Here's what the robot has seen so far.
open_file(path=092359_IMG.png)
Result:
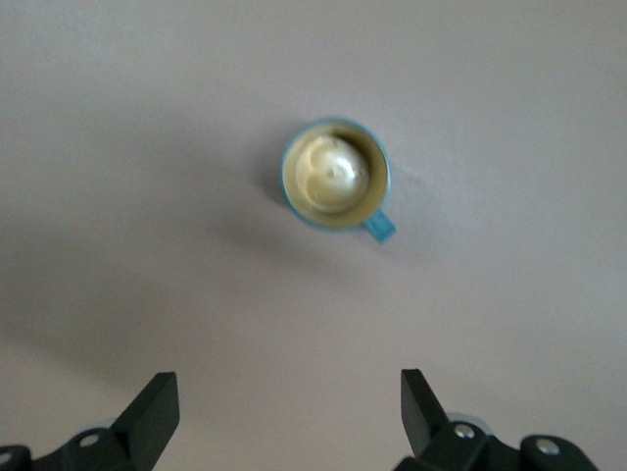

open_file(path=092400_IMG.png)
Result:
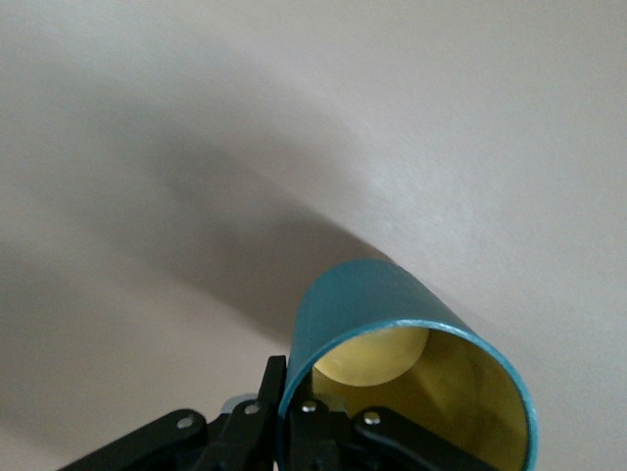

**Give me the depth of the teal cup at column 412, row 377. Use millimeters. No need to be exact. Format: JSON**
{"estimate_mm": 192}

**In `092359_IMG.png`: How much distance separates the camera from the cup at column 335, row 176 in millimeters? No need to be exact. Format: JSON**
{"estimate_mm": 338}

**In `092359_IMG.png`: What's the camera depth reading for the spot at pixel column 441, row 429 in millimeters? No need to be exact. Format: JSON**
{"estimate_mm": 107}

